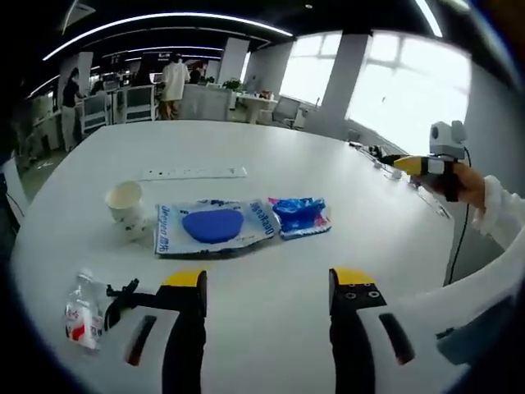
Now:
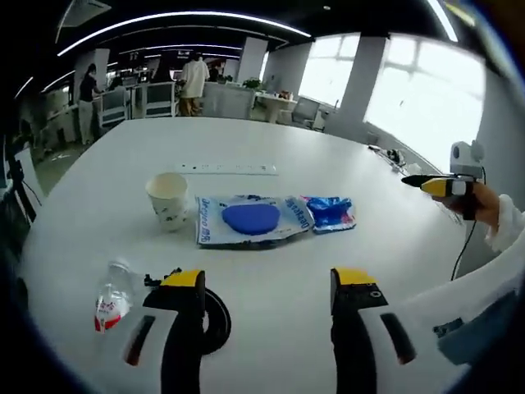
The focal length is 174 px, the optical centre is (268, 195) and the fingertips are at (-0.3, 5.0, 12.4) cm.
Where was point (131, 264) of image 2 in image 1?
[94, 275]
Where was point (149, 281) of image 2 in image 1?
[111, 291]
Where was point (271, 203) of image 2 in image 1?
[235, 207]
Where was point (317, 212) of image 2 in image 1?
[285, 215]
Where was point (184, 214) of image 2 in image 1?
[143, 223]
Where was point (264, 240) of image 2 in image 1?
[224, 249]
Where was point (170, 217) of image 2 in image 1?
[128, 226]
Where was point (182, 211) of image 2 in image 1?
[140, 220]
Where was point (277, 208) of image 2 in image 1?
[241, 214]
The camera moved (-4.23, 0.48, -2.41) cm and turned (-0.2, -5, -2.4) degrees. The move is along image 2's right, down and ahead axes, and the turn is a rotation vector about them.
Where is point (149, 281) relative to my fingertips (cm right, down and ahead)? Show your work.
Match in image 1: (111, 291)
Lens distortion: too large to triangulate
Depth by eye ≈ 16.9 cm
Right of the camera ≈ -15.7 cm
Down from the camera ≈ 11.3 cm
From the fingertips = (right, down, depth) - fingertips = (-15.7, 11.3, 16.9) - (-0.3, 5.0, 12.4) = (-15.4, 6.3, 4.5) cm
Between the fingers? no
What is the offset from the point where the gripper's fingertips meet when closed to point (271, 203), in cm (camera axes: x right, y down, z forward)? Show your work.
Match in image 1: (235, 207)
Lens distortion: small
Corrected for the turn = (235, 207) rotated by (0.2, 5, 2.4) degrees = (250, 205)
Shift in x = 250 - 271 = -21 px
Pixels from centre = 250 - 268 = -18 px
Depth = (focal length × move right - pixels from centre × move ahead) / shift = (174 × (-4.23) - (-18) × (-2.41)) / (-21) = (-736.02 - 43.38) / (-21) = -779.4 / (-21) = 37.1 cm
Right of the camera ≈ 0.8 cm
Down from the camera ≈ 1.6 cm
From the fingertips = (right, down, depth) - fingertips = (0.8, 1.6, 37.1) - (-0.3, 5.0, 12.4) = (1.1, -3.4, 24.7) cm
Between the fingers? no
